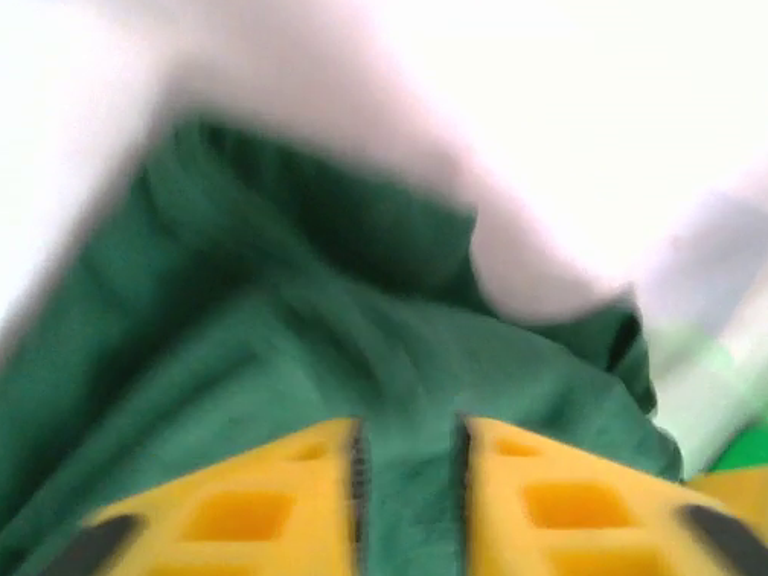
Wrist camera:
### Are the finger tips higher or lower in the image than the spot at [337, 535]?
higher

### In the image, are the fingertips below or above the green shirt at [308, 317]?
below

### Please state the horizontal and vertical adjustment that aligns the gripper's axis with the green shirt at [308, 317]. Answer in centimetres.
2.8 centimetres left, 2.6 centimetres down

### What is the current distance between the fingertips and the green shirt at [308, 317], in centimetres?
8.3 centimetres

